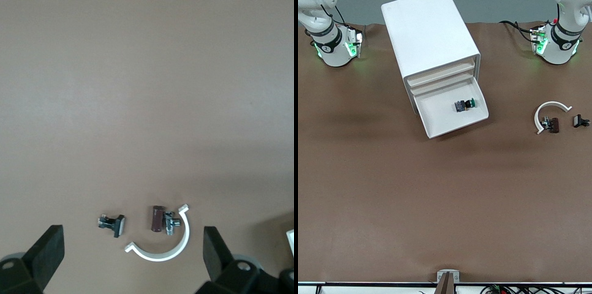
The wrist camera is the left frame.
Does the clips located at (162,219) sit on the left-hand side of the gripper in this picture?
No
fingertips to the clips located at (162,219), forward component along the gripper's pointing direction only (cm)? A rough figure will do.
Roughly 42 centimetres.
